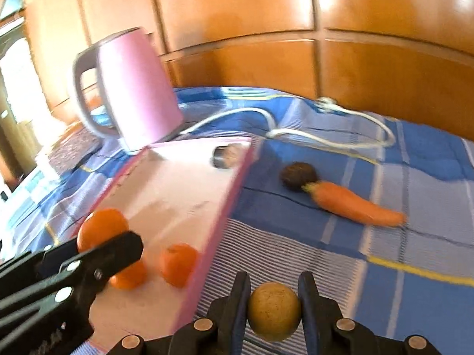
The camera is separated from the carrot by 9.1 in.
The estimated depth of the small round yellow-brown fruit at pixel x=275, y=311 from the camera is 3.7 in.
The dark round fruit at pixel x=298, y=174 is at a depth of 10.8 in.
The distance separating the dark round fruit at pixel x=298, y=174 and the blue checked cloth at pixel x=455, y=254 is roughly 7.7 in.
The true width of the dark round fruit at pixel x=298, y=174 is 1.6 in.
